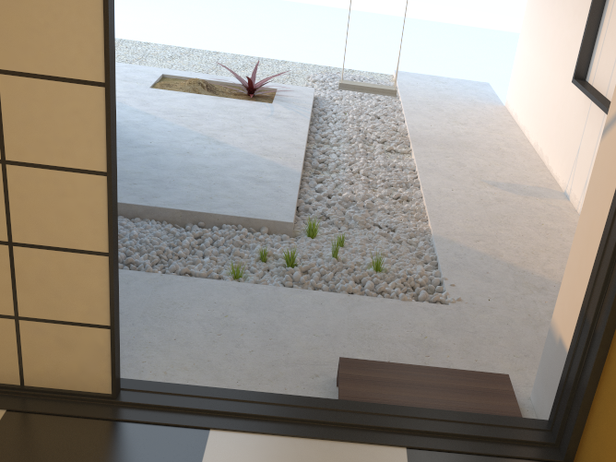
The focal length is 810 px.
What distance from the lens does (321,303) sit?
153 inches

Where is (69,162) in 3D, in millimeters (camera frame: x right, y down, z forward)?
(-693, -194, 2478)

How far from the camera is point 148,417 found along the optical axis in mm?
2713

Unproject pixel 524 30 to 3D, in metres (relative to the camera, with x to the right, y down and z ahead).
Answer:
(2.06, -1.89, 7.88)

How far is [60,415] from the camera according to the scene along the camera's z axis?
8.83 ft

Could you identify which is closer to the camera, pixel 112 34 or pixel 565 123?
pixel 112 34

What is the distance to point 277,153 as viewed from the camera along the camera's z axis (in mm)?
5800

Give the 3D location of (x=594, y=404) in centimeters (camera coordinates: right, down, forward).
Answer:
(94, 56, 257)

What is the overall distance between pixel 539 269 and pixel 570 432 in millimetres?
1993

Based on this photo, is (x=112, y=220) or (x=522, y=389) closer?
(x=112, y=220)

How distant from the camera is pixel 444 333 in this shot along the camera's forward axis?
3.74 m

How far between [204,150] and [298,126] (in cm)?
106

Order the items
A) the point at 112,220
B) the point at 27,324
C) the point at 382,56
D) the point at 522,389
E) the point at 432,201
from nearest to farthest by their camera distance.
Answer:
the point at 112,220 → the point at 27,324 → the point at 522,389 → the point at 432,201 → the point at 382,56

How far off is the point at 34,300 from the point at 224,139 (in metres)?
3.43

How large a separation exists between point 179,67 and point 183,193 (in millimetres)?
3779

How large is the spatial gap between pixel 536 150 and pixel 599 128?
1526mm

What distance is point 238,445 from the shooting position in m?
2.62

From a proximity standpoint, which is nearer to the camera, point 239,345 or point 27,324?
point 27,324

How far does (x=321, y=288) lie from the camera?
162 inches

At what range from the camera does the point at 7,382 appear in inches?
109

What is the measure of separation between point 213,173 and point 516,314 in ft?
7.25

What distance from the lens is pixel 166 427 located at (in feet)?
8.80

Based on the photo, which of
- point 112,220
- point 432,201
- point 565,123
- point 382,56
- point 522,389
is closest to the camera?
point 112,220
